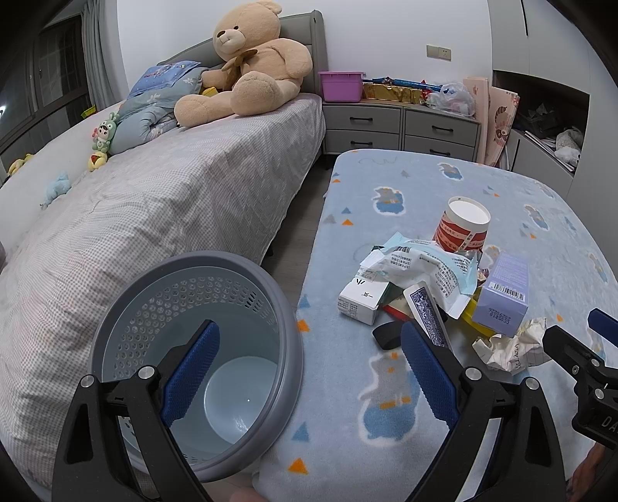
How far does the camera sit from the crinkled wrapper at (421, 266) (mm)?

193 mm

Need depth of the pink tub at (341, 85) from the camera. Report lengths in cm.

101.1 cm

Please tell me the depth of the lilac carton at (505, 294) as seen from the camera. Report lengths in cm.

13.4 cm

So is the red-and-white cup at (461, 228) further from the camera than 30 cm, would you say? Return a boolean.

false

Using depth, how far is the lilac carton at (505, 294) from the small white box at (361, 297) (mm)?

126 mm

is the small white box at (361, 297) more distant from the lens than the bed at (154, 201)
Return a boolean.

false

